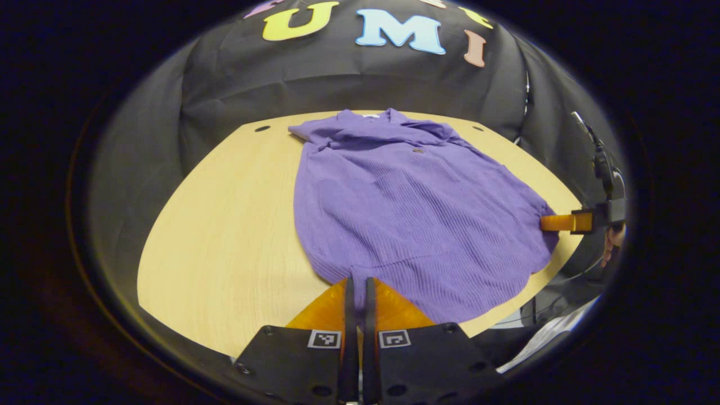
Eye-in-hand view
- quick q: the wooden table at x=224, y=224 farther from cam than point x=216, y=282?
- Yes
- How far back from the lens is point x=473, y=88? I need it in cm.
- About 55.2 centimeters
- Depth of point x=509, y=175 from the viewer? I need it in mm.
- About 270 millimeters
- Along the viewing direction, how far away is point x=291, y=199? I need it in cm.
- About 23.5 centimeters
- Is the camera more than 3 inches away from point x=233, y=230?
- Yes
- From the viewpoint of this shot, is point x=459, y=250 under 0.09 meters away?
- No
